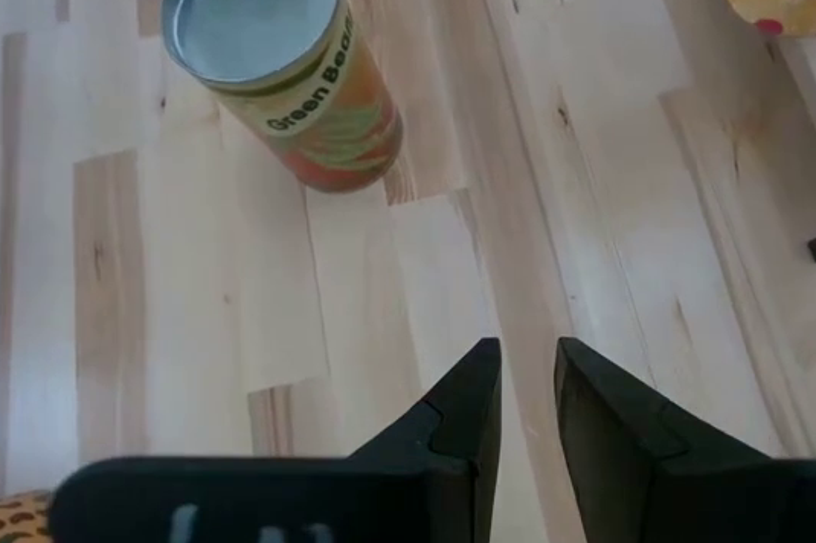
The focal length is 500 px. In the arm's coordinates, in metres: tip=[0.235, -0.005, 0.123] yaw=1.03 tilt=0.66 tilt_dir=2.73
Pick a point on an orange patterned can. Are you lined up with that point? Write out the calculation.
Orange patterned can: pixel (275, 51)
Where the gripper would land if lowered straight down: (534, 397)
Error right in the picture ≈ -0.086 m
Error up in the picture ≈ 0.113 m
Picture right, in the arm's axes = (cos(yaw), sin(yaw)) = (cos(1.03), sin(1.03)) = (0.515, 0.857)
Picture up, in the arm's axes = (-sin(yaw), cos(yaw)) = (-0.857, 0.515)
Move = error right · picture right + error up · picture up = -0.086 · (0.515, 0.857) + 0.113 · (-0.857, 0.515) = (-0.141, -0.016) m
Target = tip + move = (0.235, -0.005) + (-0.141, -0.016) = (0.094, -0.021) m
Distance to move = √((-0.141)² + (-0.016)²) = 0.142 m
Lined up (within 0.02 m)? 0.142 ≥ 0.02, so no
